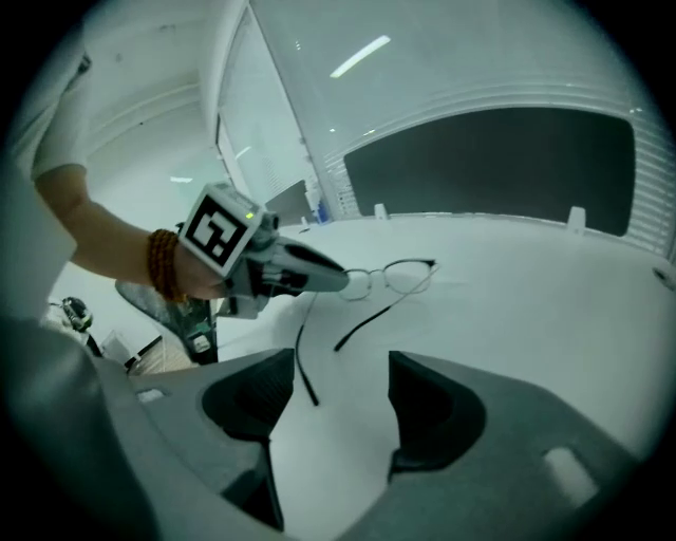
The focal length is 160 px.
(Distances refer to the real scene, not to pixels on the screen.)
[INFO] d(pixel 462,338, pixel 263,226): 25.3 cm
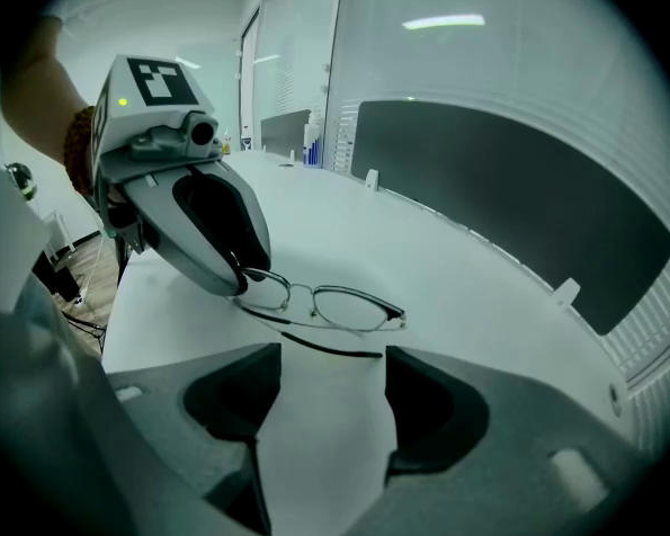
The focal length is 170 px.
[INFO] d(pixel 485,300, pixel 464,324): 6.9 cm
